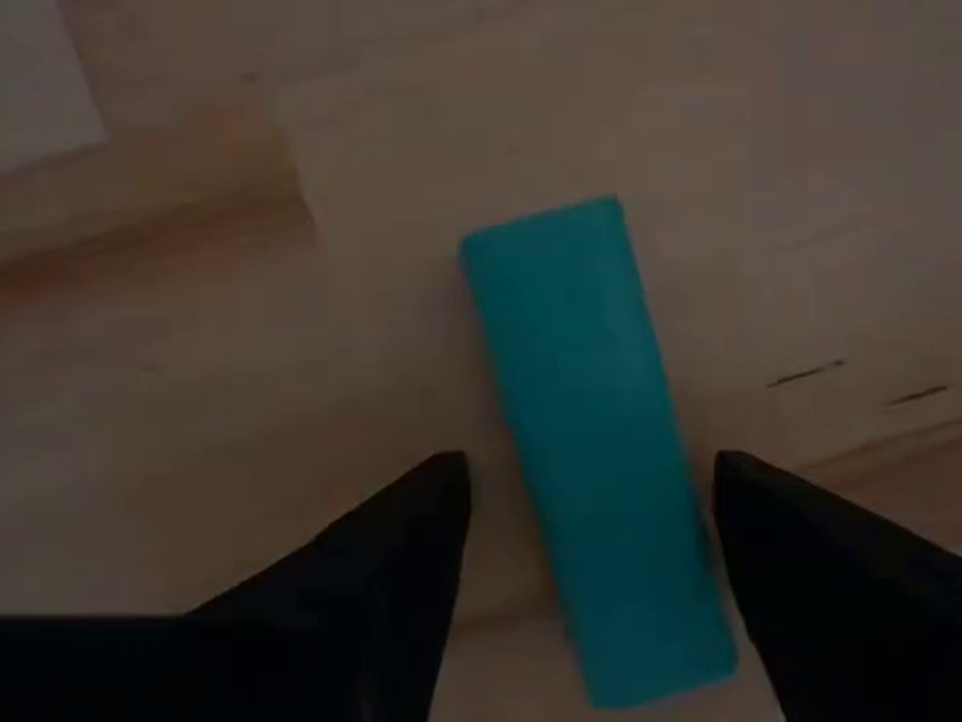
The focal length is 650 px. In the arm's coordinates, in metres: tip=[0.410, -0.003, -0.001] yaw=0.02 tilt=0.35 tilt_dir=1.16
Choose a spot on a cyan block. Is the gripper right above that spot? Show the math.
Cyan block: at (594, 442)
Spot straight below the gripper: (585, 480)
Error right in the image ~ -0.003 m
Error up in the image ~ 0.009 m
Image right, in the arm's axes = (cos(yaw), sin(yaw)) = (cos(0.02), sin(0.02)) = (1.000, 0.020)
Image up, in the arm's axes = (-sin(yaw), cos(yaw)) = (-0.020, 1.000)
Move = error right * image right + error up * image up = -0.003 * (1.000, 0.020) + 0.009 * (-0.020, 1.000) = (-0.003, 0.009) m
Target = tip + move = (0.410, -0.003) + (-0.003, 0.009) = (0.407, 0.006) m
Length of the move = sqrt((-0.003)**2 + 0.009**2) = 0.009 m
Lined up (within 0.02 m)? 0.009 < 0.02, so yes
